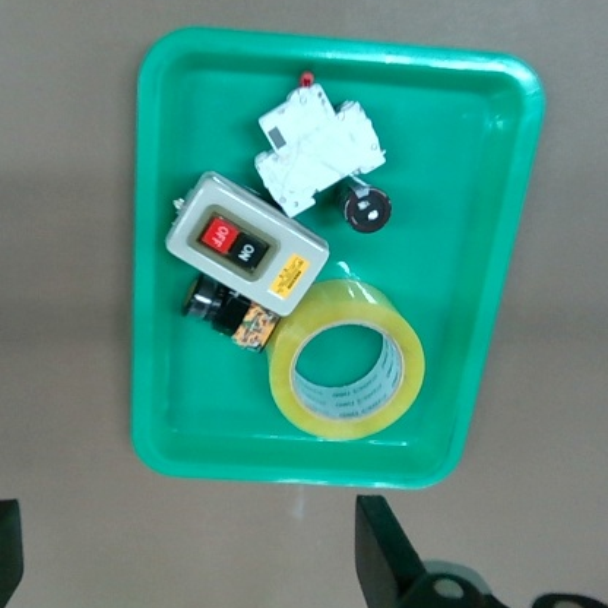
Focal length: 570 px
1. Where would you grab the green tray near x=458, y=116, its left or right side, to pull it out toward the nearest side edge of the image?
Right.
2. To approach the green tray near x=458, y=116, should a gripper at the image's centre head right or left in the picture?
Right.
